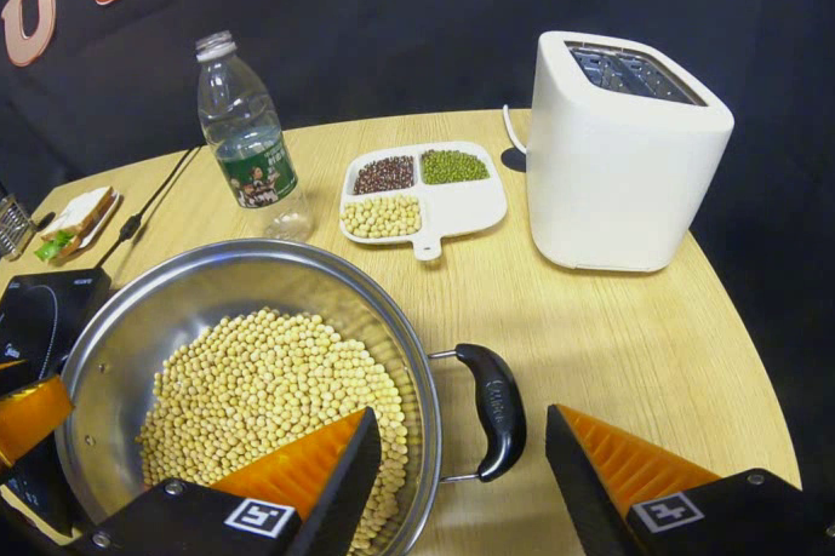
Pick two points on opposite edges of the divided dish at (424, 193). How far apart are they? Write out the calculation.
Actual size ≈ 15.3 cm
Edge pixels: (340, 212), (505, 193)
Size in the image = √((505 - 340)² + (212 - 193)²) = 166 px
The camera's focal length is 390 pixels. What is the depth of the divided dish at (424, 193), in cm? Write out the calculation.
Distance from the camera = focal length × actual size / size in the image = 390 × 15.3 / 166 = 35.9 cm
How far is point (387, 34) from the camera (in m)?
0.471
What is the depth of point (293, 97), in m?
0.534
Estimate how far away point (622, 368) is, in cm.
23.4
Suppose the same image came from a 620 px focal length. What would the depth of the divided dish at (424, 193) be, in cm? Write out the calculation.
Distance from the camera = focal length × actual size / size in the image = 620 × 15.3 / 166 = 57.1 cm
